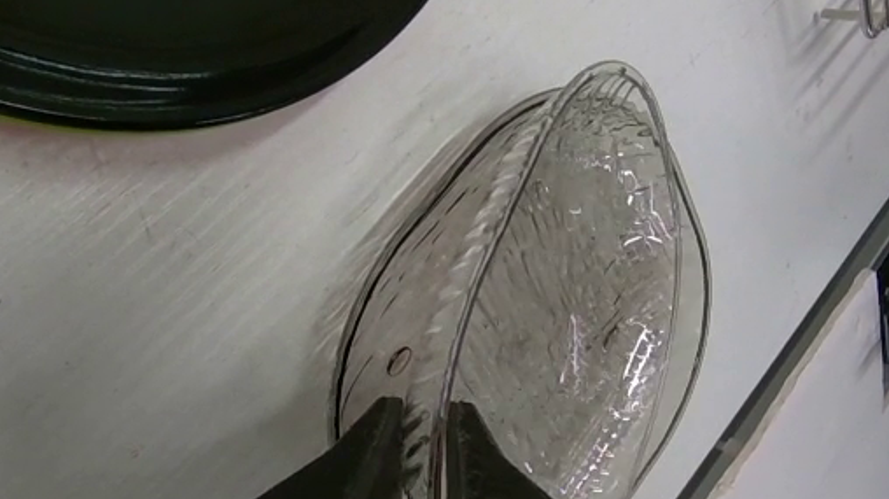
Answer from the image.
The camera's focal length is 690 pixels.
Question: sideways offset the black plate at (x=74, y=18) vs gripper
In meters, please.
Answer: Left by 0.050 m

Question: Does the rack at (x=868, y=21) lie left or right of the jaws?
Answer: Right

Question: How much further along its pointing direction must the tool tip go to reach the level of the rack in meters?
Answer: 0.170 m

